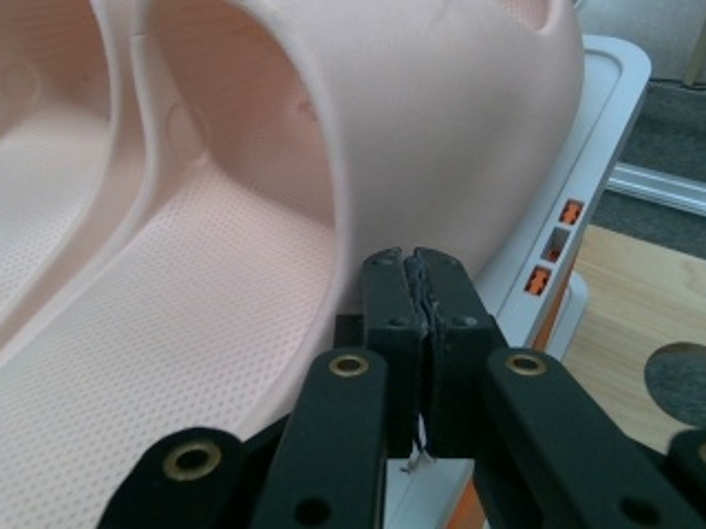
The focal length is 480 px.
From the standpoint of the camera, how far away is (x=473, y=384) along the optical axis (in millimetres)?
78

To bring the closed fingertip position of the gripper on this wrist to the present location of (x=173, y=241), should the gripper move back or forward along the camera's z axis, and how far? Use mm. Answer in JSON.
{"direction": "forward", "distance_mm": 56}

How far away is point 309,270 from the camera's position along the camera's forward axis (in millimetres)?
157

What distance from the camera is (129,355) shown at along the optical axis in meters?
0.15

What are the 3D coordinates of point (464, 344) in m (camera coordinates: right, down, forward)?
(0.018, 0.013, 0.076)

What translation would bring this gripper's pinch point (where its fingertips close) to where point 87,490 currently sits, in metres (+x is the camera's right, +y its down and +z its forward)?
(-0.084, 0.054, 0.018)

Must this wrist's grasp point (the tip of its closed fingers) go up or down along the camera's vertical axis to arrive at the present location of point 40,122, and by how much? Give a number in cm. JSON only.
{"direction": "up", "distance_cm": 6.4}

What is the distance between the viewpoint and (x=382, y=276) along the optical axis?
0.09 m

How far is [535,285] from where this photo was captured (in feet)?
0.46

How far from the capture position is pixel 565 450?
54mm

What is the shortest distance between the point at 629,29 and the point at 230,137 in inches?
65.55

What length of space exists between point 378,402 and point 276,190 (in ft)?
0.40

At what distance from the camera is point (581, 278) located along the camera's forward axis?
0.30 meters

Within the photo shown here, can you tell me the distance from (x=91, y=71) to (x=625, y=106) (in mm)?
209

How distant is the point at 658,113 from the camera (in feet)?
4.00

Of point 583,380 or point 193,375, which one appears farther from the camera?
point 583,380

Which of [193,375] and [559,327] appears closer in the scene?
[193,375]

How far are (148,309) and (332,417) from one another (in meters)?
0.11

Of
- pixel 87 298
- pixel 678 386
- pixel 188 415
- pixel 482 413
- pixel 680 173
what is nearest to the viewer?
pixel 482 413

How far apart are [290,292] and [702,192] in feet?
3.98

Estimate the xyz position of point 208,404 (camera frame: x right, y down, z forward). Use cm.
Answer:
(-4.0, 3.9, 13.6)

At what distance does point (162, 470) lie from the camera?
56mm

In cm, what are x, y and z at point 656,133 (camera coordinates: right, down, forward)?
(77.1, -33.4, 118.3)

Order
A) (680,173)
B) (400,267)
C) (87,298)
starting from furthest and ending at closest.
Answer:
(680,173)
(87,298)
(400,267)

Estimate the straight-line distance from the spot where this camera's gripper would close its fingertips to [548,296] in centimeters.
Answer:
5.4

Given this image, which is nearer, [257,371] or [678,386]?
[257,371]

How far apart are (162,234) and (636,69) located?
0.18 meters
